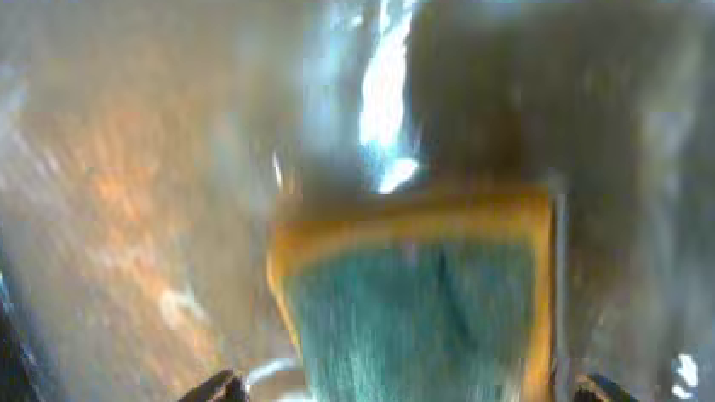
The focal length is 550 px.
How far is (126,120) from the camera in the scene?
0.388 feet

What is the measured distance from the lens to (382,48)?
0.344 ft

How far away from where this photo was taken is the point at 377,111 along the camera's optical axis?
0.349 feet

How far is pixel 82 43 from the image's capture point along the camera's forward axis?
0.115 m

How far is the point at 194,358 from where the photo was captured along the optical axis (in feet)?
0.429

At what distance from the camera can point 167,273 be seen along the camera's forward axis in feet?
0.414

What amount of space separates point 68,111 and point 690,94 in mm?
123

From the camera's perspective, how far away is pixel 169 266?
0.126m

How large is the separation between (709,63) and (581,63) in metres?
0.023

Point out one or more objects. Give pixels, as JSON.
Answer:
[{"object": "sponge", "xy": [421, 339]}]

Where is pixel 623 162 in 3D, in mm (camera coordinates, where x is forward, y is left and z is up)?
(103, -52, 7)

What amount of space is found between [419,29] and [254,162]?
1.68 inches

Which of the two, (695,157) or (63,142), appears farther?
(63,142)

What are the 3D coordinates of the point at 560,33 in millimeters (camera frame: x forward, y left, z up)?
(99, -38, 31)

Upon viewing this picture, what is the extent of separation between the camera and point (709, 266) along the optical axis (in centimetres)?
10.5

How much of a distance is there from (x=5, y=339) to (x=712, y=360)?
0.157 metres
